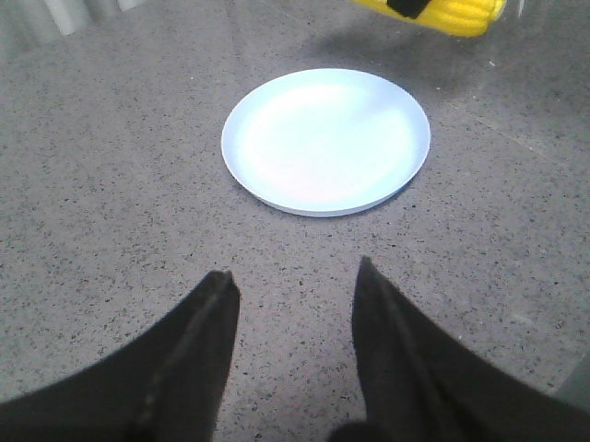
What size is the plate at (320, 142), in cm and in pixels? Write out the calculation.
True size ≈ 18.1 cm
Edge pixels: (221, 143), (429, 143)
Apparent size = 429 - 221 = 208 px
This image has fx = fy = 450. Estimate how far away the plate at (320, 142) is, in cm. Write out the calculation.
Depth = focal length · true size / apparent size = 450 · 18.1 / 208 = 39.2 cm
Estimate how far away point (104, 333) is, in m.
0.319
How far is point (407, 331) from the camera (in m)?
0.089
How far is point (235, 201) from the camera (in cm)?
38.4
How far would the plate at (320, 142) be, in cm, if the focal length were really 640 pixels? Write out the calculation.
Depth = focal length · true size / apparent size = 640 · 18.1 / 208 = 55.7 cm
